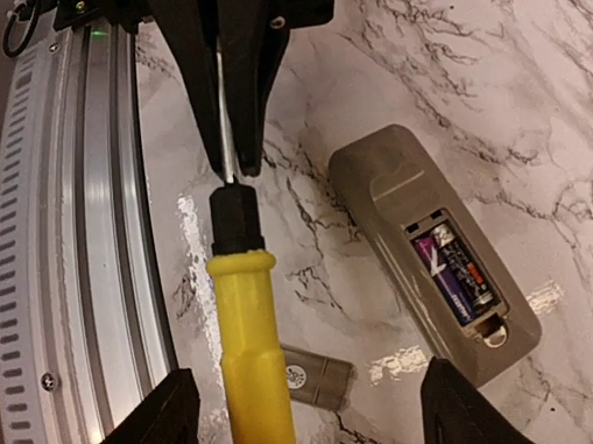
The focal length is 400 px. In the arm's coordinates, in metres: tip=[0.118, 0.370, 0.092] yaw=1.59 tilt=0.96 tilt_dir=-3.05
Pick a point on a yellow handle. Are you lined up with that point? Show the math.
Yellow handle: at (258, 395)
Going straight down, the gripper lands at: (327, 382)
Gap right in the picture ≈ -0.013 m
Gap up in the picture ≈ -0.003 m
Picture right, in the arm's axes = (cos(yaw), sin(yaw)) = (cos(1.59), sin(1.59)) = (-0.019, 1.000)
Picture up, in the arm's axes = (-sin(yaw), cos(yaw)) = (-1.000, -0.019)
Move = gap right · picture right + gap up · picture up = -0.013 · (-0.019, 1.000) + (-0.003) · (-1.000, -0.019) = (0.003, -0.013) m
Target = tip + move = (0.118, 0.370) + (0.003, -0.013) = (0.121, 0.357) m
Distance to move = √(0.003² + (-0.013)²) = 0.013 m
Lined up (within 0.02 m)? 0.013 < 0.02, so yes
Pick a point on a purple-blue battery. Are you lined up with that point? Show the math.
Purple-blue battery: at (429, 251)
Going straight down, the gripper lands at: (327, 382)
Gap right in the picture ≈ 0.047 m
Gap up in the picture ≈ 0.054 m
Picture right, in the arm's axes = (cos(yaw), sin(yaw)) = (cos(1.59), sin(1.59)) = (-0.019, 1.000)
Picture up, in the arm's axes = (-sin(yaw), cos(yaw)) = (-1.000, -0.019)
Move = gap right · picture right + gap up · picture up = 0.047 · (-0.019, 1.000) + 0.054 · (-1.000, -0.019) = (-0.055, 0.046) m
Target = tip + move = (0.118, 0.370) + (-0.055, 0.046) = (0.063, 0.416) m
Distance to move = √((-0.055)² + 0.046²) = 0.072 m
Lined up (within 0.02 m)? 0.072 ≥ 0.02, so no
